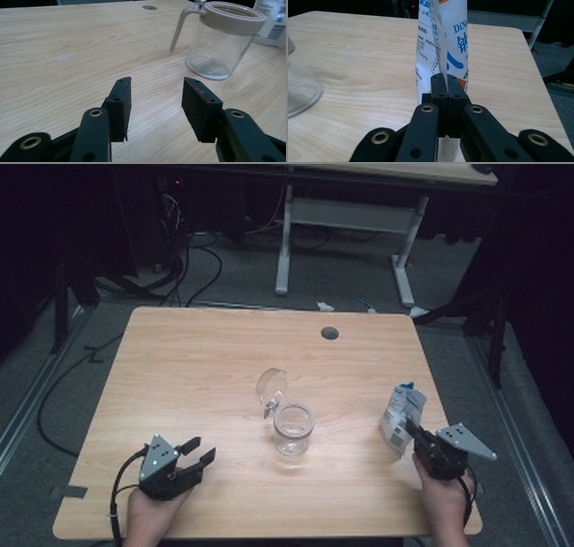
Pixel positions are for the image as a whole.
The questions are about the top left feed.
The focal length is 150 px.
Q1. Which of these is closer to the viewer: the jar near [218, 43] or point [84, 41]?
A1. jar near [218, 43]

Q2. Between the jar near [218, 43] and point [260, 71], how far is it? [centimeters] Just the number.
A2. 13.4

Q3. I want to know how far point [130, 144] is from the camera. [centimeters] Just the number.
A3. 13.9

